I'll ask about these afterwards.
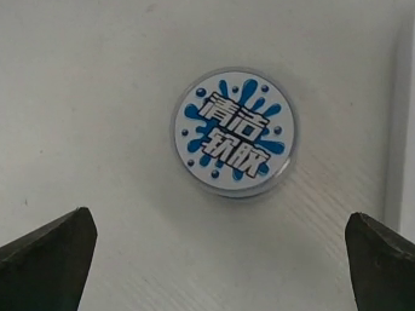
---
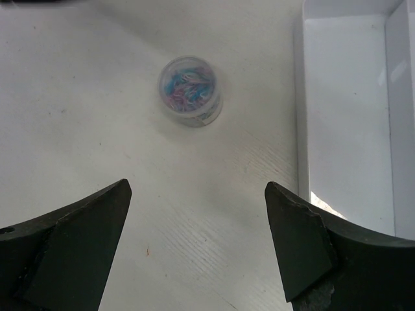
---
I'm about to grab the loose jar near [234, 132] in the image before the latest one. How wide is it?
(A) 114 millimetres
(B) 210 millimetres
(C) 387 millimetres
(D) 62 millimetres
D

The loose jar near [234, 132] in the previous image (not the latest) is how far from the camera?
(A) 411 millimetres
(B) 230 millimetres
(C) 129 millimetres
B

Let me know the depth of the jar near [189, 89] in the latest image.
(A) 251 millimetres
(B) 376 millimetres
A

